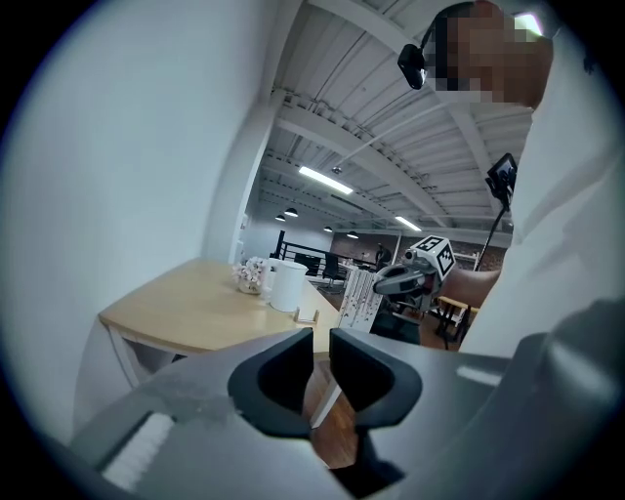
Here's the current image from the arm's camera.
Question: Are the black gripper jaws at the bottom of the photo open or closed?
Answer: Slightly open

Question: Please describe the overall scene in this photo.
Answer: The photo shows an indoor space with a high white ceiling, exposed beams and bright strip lights, seen through a wide-angle lens. A light wooden table stands against a pale wall and holds a white mug and a patterned item. On the right, a person in white wears a head-mounted device and has a gripper bearing black-and-white markers, while dark gripper jaws appear in the foreground.

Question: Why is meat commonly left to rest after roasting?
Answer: Resting allows the juices to redistribute, so that the meat remains moist when it is carved.

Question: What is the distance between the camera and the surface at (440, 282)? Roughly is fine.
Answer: 26 centimeters

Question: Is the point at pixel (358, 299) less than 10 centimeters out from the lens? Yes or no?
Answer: No

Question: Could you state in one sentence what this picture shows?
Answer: The picture shows a gripper's view of a light wooden table with a white mug on it, beside a person in white clothing with another gripper device.

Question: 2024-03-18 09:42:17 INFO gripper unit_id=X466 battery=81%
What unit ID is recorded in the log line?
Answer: The unit ID recorded in the log line is X466.

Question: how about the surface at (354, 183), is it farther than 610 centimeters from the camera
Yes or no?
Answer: No

